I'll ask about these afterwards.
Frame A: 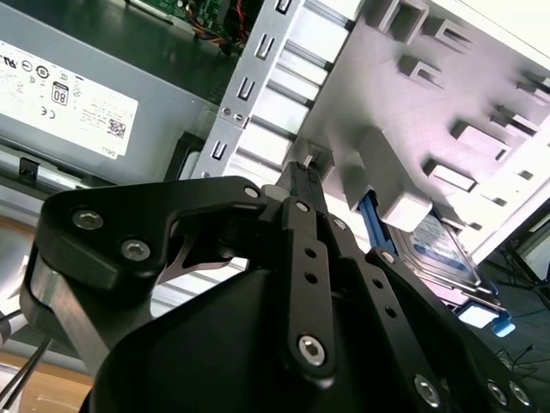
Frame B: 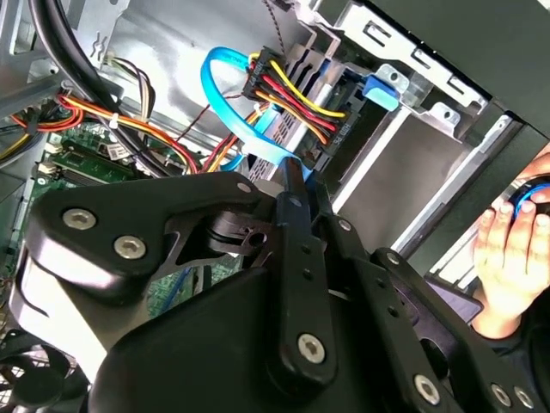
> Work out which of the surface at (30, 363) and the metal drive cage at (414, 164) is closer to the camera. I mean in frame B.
the metal drive cage at (414, 164)
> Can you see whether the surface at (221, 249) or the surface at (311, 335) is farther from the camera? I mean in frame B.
the surface at (221, 249)
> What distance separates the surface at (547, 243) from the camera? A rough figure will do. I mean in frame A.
roughly 1247 millimeters
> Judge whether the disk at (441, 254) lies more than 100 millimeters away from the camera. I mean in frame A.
yes
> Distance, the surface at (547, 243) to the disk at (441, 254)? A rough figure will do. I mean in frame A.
roughly 1284 millimeters
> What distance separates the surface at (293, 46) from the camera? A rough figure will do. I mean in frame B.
roughly 283 millimeters
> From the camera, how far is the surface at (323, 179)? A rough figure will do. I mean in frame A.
roughly 342 millimeters
